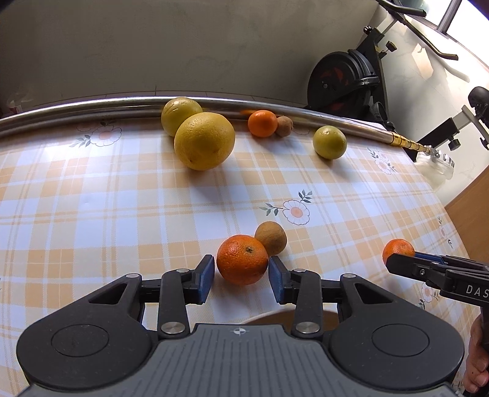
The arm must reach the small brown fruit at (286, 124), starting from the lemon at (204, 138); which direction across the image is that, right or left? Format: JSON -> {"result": "right"}
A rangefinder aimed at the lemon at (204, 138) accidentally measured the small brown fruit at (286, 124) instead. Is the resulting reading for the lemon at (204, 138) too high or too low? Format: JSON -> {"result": "too high"}
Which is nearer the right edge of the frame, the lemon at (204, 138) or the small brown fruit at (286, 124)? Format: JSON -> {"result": "the small brown fruit"}
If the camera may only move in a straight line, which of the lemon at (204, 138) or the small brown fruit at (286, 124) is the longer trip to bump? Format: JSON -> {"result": "the small brown fruit"}
